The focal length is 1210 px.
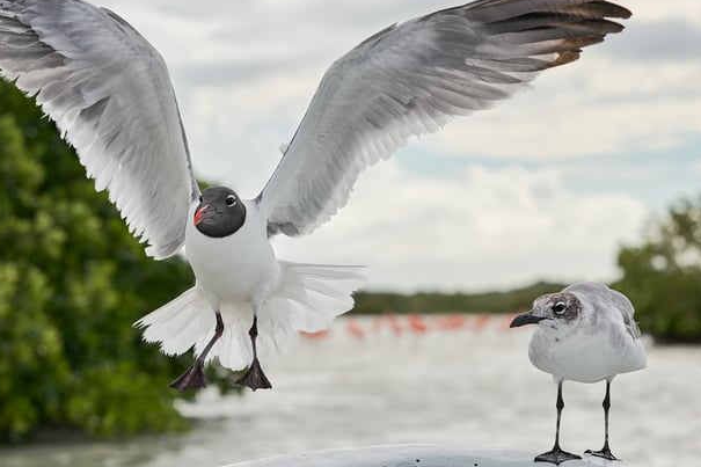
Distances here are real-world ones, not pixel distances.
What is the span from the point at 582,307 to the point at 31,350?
658 centimetres

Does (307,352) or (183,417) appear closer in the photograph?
(183,417)

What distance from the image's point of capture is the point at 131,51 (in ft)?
9.84

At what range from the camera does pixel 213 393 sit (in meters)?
13.0

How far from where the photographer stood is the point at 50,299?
29.9 feet

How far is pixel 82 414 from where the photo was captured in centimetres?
904

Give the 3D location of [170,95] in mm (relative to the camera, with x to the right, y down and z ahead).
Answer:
(-458, -352, 3099)

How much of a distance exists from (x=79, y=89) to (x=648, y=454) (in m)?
6.94

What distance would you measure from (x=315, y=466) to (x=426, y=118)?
94 cm

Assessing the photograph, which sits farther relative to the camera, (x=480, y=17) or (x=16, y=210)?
(x=16, y=210)

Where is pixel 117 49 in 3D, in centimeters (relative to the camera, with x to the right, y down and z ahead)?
(-57, -45, 299)

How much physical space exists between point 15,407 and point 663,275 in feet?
76.3

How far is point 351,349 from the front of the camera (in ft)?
79.1

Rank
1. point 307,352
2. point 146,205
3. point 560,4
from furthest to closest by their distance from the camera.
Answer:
1. point 307,352
2. point 146,205
3. point 560,4

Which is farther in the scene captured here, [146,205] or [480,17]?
[146,205]

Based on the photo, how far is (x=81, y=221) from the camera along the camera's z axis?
927cm

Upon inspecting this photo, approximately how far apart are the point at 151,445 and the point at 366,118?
6.75 m

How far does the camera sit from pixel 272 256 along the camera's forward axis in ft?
9.71

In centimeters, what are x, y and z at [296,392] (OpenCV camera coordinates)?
(-63, 184, 1403)

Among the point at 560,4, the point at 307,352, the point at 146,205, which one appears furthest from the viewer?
the point at 307,352

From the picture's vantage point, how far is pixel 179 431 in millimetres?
9960

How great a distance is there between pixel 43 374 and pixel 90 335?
79 cm

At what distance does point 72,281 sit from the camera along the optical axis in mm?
9122
